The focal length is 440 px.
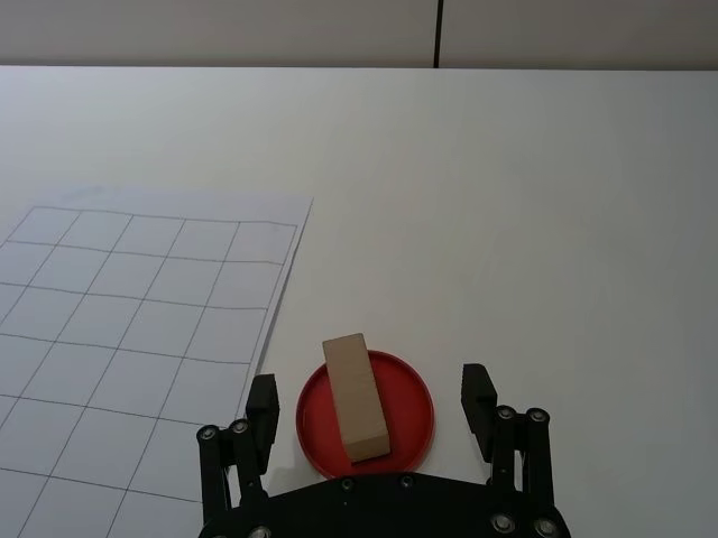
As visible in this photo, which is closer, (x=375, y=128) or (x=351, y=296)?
(x=351, y=296)

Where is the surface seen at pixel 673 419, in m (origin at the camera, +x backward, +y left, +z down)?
(-0.206, -0.150, 0.071)

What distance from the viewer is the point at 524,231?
0.909 feet

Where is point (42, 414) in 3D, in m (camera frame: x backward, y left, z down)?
(-0.224, 0.160, 0.074)

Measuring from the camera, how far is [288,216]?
11.62 inches

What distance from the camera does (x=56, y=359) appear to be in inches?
9.52

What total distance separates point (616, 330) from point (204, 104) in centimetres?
34.4

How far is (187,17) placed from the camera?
0.38 metres

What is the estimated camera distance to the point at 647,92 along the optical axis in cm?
34.1

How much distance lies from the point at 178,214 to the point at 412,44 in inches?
9.38

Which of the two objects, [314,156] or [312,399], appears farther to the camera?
[314,156]

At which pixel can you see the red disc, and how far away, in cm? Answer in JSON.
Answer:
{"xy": [411, 420], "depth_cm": 20.6}

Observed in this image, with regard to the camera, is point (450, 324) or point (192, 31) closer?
point (450, 324)

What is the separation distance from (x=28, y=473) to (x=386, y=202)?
9.55 inches

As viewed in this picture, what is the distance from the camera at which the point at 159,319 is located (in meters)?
0.25

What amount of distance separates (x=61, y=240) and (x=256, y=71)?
215 millimetres

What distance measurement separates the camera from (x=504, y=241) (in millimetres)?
273

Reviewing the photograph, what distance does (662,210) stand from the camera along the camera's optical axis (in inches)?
11.02
